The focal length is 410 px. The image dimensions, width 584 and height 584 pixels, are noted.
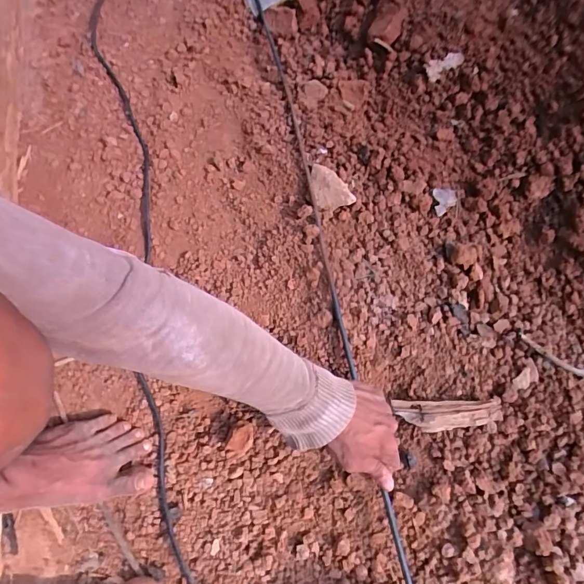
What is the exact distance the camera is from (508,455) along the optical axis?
1.715ft

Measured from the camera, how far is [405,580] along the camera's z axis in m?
0.479

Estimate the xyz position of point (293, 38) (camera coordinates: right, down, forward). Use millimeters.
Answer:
(2, -486, 777)

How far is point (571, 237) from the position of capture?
611 millimetres

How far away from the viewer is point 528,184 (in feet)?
2.072

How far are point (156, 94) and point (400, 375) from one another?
2.093 feet

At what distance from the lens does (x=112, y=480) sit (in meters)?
0.490

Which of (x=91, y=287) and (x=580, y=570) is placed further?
(x=580, y=570)

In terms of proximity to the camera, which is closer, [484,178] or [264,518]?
[264,518]

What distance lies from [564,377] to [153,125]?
751 millimetres

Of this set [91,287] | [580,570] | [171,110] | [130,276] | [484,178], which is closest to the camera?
[91,287]

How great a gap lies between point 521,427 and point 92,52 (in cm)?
94.6

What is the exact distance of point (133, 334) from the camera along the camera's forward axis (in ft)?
1.111

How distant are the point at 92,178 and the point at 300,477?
0.565m

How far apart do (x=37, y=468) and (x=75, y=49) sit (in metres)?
0.743

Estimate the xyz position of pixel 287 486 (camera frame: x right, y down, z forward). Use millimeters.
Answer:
(-6, 244, 509)

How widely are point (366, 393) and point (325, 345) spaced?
99mm

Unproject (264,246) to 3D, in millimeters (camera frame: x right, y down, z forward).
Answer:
(-43, -71, 631)

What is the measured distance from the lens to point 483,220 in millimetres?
646

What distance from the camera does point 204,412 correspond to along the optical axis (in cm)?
54.7

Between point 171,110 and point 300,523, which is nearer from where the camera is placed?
point 300,523

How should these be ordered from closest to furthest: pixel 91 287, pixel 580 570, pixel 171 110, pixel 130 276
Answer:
pixel 91 287
pixel 130 276
pixel 580 570
pixel 171 110

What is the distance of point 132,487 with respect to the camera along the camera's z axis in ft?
1.606
